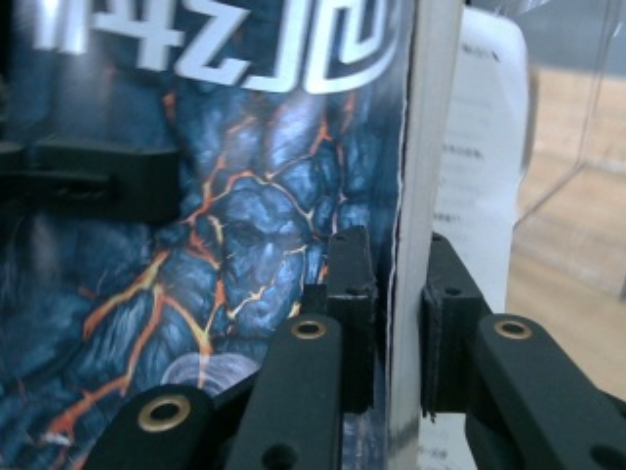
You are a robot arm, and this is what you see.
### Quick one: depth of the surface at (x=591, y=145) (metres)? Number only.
0.324

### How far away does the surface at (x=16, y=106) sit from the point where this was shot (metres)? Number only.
0.154

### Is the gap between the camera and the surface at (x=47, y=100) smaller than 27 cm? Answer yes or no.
Yes

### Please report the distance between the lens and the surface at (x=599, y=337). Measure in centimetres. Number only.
20.4

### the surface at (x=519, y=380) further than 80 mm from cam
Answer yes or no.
No

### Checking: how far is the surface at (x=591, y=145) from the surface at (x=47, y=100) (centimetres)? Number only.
36.0

